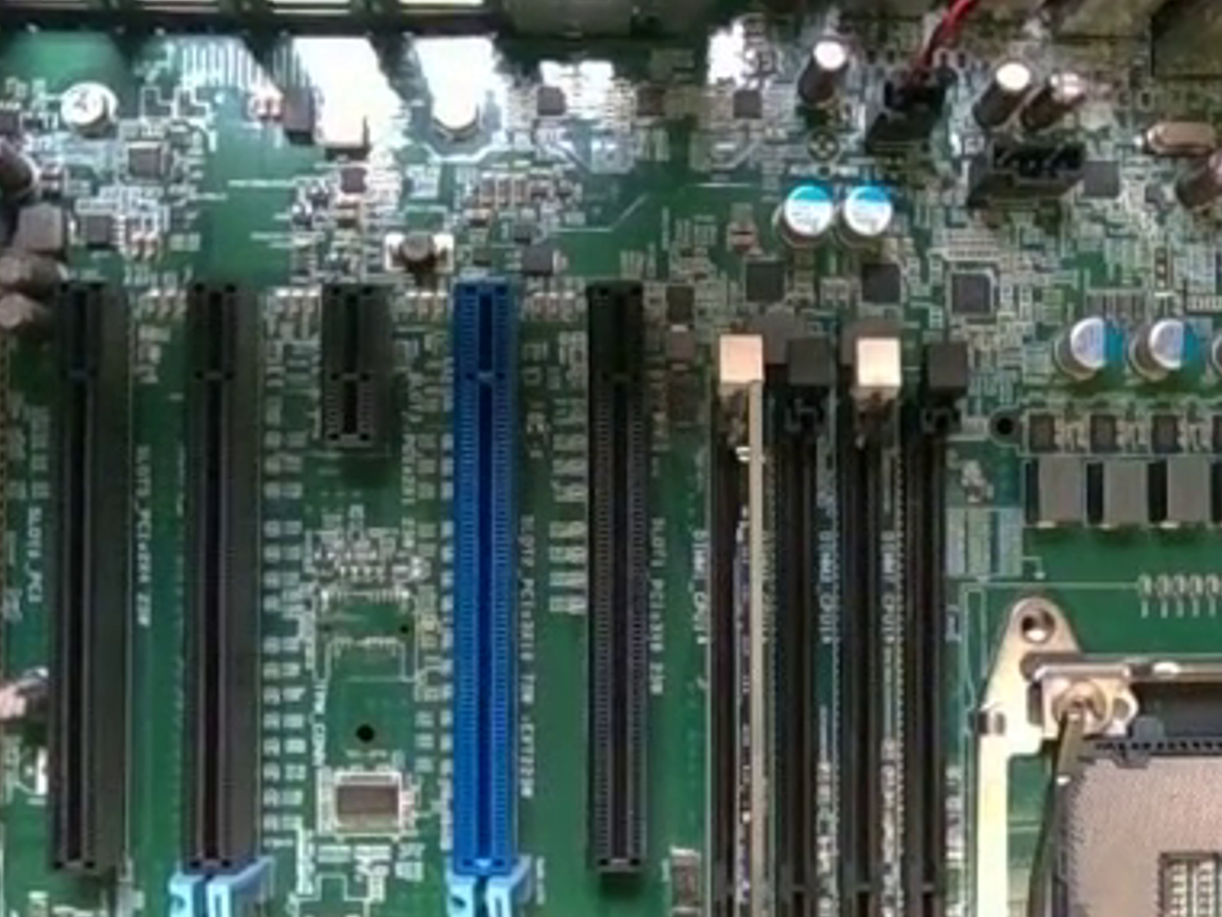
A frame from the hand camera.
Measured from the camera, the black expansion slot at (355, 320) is 0.196 metres away.
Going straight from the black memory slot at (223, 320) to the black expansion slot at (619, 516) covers 0.068 metres.
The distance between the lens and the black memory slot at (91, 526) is 0.194 metres.
